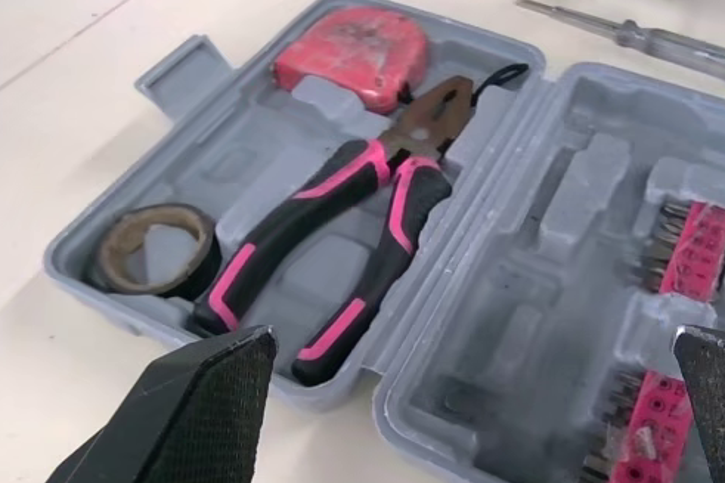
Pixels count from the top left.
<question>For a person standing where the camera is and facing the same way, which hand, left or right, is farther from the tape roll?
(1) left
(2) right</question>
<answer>(2) right</answer>
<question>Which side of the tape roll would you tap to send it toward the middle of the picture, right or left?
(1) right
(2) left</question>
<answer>(2) left</answer>
